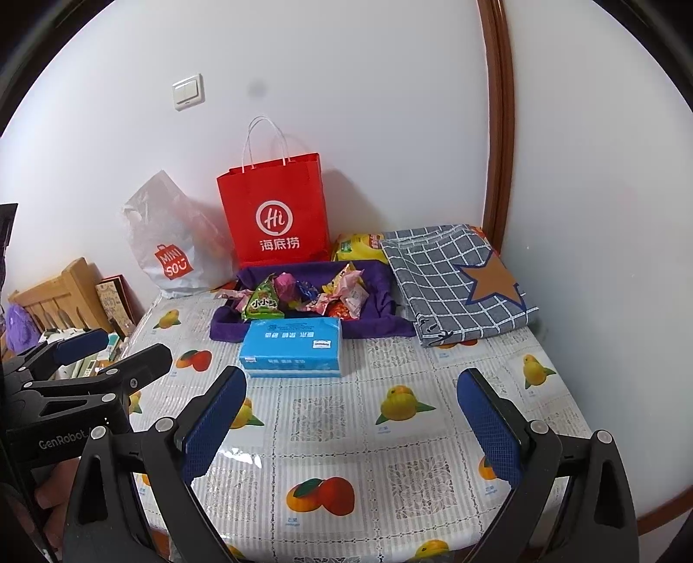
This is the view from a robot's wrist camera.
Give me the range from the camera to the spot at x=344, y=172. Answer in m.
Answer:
0.609 meters
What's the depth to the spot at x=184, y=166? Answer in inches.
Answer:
21.4 inches
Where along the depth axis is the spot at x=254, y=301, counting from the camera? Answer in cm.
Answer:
43.2 centimeters
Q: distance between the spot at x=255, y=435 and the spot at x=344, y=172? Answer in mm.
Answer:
588 millimeters
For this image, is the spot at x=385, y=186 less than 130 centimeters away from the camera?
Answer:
yes
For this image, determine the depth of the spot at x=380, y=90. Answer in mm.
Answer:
481 millimeters
